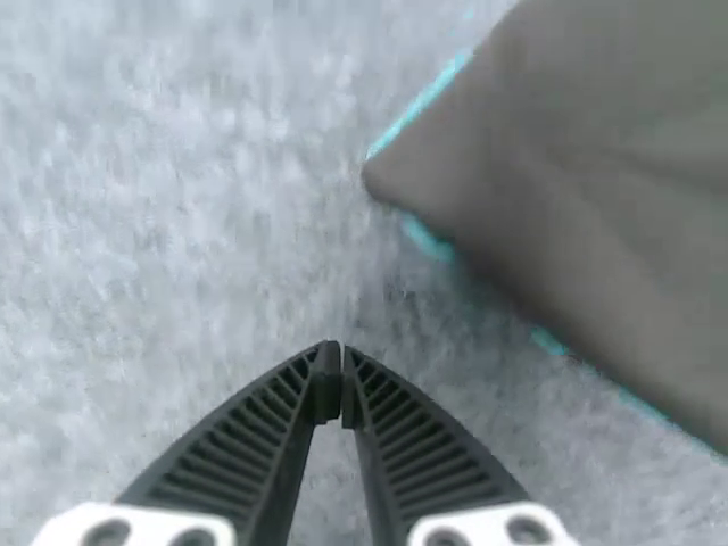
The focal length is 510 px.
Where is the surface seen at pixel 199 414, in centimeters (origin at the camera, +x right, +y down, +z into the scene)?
(-5.6, 4.5, 16.5)

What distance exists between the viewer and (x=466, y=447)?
94mm

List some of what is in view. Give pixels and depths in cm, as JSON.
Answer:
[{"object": "dark olive shirt", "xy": [592, 149], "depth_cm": 12.2}]

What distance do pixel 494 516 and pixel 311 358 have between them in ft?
0.20

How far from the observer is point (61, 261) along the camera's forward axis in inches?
6.77

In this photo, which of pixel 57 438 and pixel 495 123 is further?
pixel 57 438

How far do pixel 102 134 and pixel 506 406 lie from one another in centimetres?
17.0

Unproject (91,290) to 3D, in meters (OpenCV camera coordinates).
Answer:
(-0.094, 0.006, 0.171)

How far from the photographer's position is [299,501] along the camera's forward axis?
162mm

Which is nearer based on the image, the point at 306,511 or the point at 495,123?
the point at 495,123

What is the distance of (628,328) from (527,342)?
6.5 cm

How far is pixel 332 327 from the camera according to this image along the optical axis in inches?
6.88

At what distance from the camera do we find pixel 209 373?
16.8 cm

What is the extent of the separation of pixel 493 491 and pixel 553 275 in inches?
2.18

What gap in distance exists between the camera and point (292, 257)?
17.9 centimetres

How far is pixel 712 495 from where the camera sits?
17.5 centimetres

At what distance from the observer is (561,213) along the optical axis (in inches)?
4.76

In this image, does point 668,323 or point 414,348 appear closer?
point 668,323
